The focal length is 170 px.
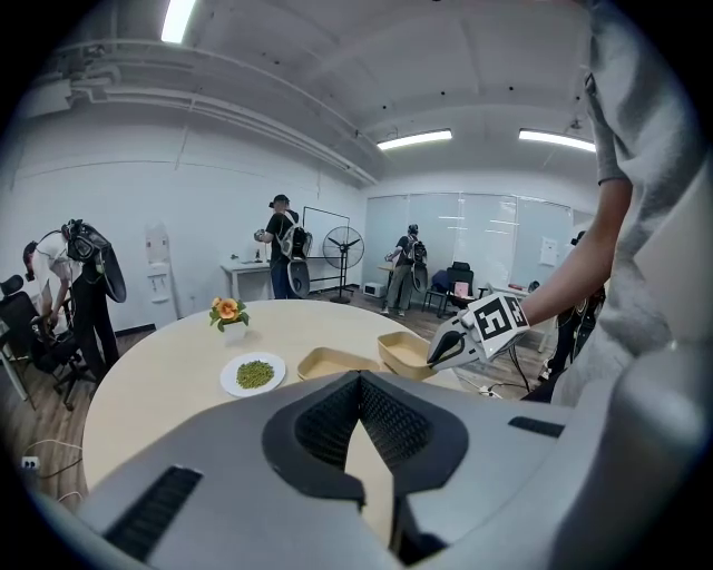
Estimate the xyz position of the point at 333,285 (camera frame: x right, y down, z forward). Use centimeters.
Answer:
(-50.9, -5.1, 380.9)

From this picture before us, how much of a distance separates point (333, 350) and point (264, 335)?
27.5 centimetres

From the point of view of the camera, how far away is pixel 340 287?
3.38 metres

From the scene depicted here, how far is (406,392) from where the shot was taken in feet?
0.25

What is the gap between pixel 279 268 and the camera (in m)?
1.93

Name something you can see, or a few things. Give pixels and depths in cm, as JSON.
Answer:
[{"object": "small flower pot", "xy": [226, 312], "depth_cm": 40.5}, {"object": "white plate", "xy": [255, 374], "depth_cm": 33.5}]

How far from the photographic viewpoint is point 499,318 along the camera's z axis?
19.8cm

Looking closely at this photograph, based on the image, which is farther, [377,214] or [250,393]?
[377,214]

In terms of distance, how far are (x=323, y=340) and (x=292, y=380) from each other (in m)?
0.20

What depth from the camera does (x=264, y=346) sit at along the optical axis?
45.8cm

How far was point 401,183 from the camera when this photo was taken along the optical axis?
3438 mm

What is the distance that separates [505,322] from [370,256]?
4140 millimetres

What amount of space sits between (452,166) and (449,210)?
3.169ft

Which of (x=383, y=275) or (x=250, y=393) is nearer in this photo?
(x=250, y=393)

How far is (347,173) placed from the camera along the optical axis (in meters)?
3.63

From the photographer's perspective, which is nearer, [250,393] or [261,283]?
[250,393]

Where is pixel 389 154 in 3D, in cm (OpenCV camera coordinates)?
(76.3, -306.7, 322.9)

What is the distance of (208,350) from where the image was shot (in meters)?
0.39
